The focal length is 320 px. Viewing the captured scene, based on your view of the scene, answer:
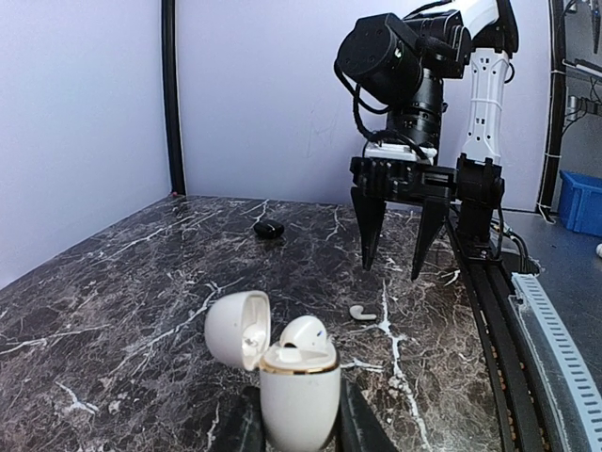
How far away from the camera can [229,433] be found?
6.4 centimetres

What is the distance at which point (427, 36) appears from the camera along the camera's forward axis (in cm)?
26.6

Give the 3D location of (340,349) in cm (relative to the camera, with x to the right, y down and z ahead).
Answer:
(4.8, 12.4, 31.1)

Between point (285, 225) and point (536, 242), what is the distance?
50.7cm

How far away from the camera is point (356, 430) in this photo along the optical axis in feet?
0.211

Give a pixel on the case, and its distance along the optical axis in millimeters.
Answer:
(299, 395), 71 millimeters

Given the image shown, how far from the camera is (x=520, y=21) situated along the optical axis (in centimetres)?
51.4

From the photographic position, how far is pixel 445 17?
256 millimetres

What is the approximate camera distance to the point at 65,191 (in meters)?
0.553

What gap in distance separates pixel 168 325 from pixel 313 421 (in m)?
0.321

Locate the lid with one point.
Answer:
[237, 330]

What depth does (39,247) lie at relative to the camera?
49.6 cm

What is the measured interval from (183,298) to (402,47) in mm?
377

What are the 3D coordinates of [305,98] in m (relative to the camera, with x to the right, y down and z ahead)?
(0.029, -0.314, 0.746)

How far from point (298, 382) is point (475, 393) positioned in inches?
10.22

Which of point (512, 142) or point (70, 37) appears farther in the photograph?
point (512, 142)

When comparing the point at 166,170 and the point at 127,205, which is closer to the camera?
the point at 127,205

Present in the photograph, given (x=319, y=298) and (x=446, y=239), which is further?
(x=446, y=239)

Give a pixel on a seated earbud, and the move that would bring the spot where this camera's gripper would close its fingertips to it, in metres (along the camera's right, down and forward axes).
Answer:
[304,334], offset (0.001, -0.021, 0.004)

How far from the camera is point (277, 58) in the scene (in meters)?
0.727
